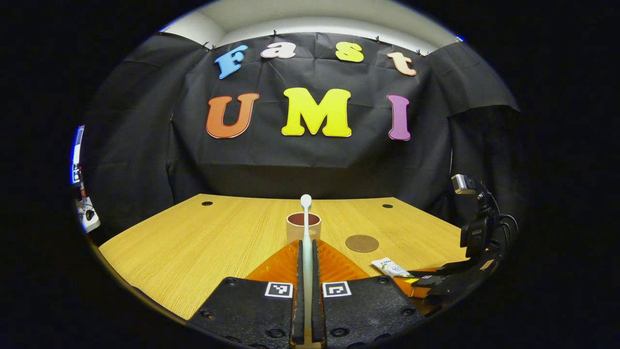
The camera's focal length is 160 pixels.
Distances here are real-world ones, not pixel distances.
How far is it from the point at (259, 274) over to the point at (282, 153)? Roughly is fine. 64 cm
Compute the depth of the point at (189, 244) in camera coordinates. Roughly is fine. 26 cm
Check whether the distance from the camera to the point at (285, 240) exceeds 50 cm. Answer yes or no. No
Given the point at (364, 257) and the point at (375, 179), return the one closer to the camera. The point at (364, 257)
Depth to the point at (259, 274), please. Roughly is fine. 8 cm
